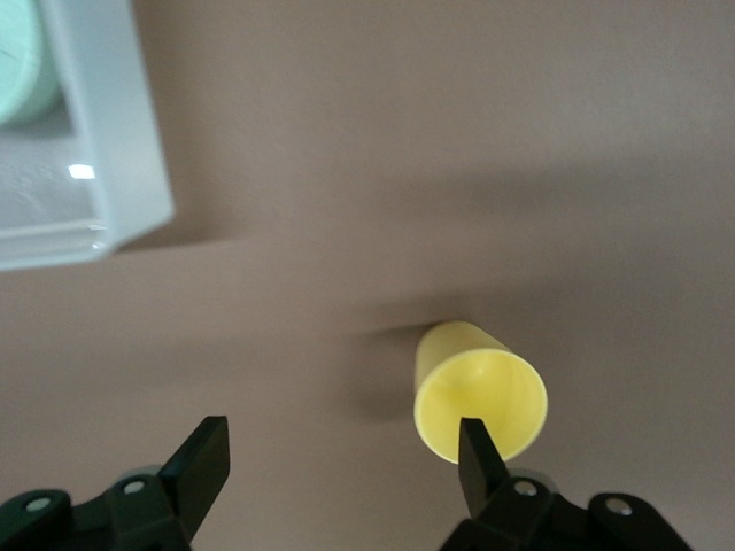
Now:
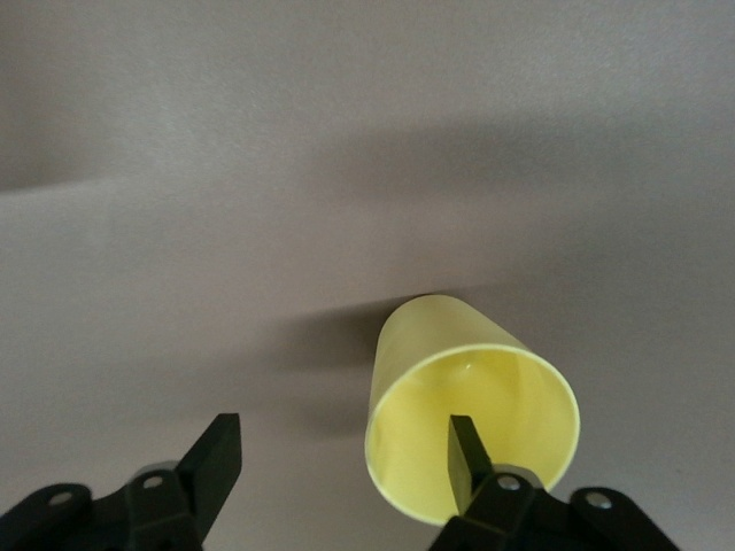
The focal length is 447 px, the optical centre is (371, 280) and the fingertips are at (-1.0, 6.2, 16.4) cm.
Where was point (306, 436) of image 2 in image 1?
[360, 422]
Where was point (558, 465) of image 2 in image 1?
[525, 440]
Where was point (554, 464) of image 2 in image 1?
[522, 440]
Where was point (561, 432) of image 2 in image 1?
[532, 416]
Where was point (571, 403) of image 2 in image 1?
[542, 395]
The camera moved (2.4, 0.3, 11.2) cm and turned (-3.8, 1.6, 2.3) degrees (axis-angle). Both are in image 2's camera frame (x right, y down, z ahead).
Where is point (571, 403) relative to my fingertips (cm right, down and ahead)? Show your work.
Same point in image 1: (542, 395)
Lens distortion: small
Corrected for the turn = (542, 395) rotated by (3.8, -1.6, -2.3) degrees = (529, 356)
Shift in y = 356 − 403 = -47 px
Pixels from centre = 356 − 280 = 76 px
Depth = (focal length × move down − pixels from centre × move ahead) / shift = (447 × 0.3 − 76 × 11.2) / (-47) = (134.1 − 851.2) / (-47) = -717.1 / (-47) = 15.3 cm
Right of the camera = (x − centre x) × depth / focal length = (571 − 371) × 15.3 / 447 = 6.8 cm
Down from the camera = (y − centre y) × depth / focal length = (403 − 280) × 15.3 / 447 = 4.2 cm
From the fingertips = (right, down, depth) − fingertips = (6.8, 4.2, 15.3) − (-1.0, 6.2, 16.4) = (7.8, -2.0, -1.1) cm
Between the fingers? no
